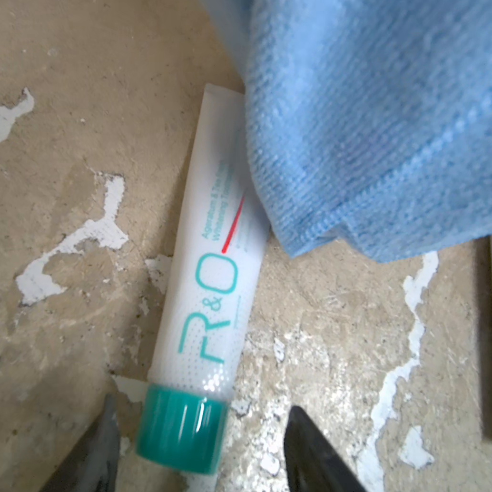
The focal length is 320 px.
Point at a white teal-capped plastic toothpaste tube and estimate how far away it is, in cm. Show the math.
Location: (224, 225)
Opposite edges: (170, 272), (255, 289)
Apparent size = √((255 − 170)² + (289 − 272)²) = 87 px
Actual size ≈ 3.2 cm
Depth = focal length × actual size ÷ apparent size = 320 × 3.2 ÷ 87 = 11.8 cm
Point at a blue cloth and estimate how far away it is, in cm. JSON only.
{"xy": [455, 94], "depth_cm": 6.3}
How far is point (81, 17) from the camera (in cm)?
16.9
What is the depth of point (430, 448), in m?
0.137
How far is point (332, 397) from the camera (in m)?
0.135
